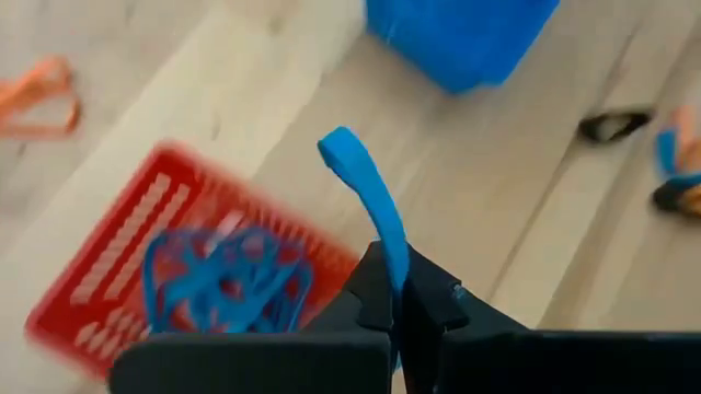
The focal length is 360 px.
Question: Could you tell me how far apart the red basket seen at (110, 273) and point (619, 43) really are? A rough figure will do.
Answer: Approximately 42 cm.

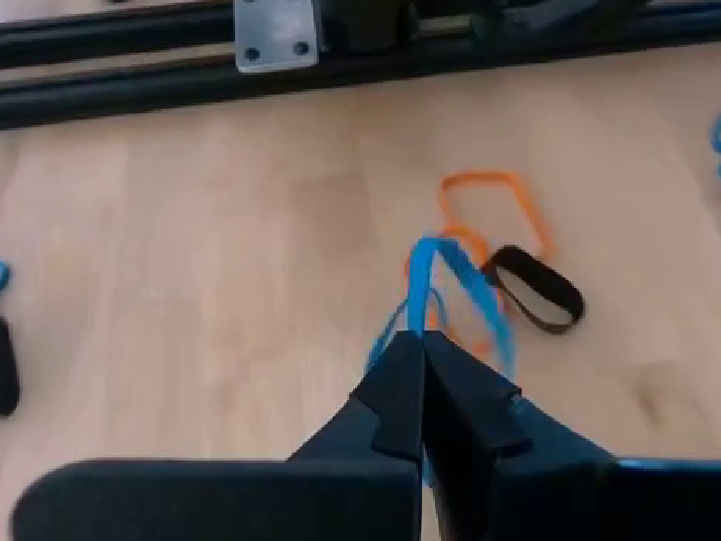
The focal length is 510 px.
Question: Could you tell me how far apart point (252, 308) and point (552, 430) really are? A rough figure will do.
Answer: Approximately 22 cm.

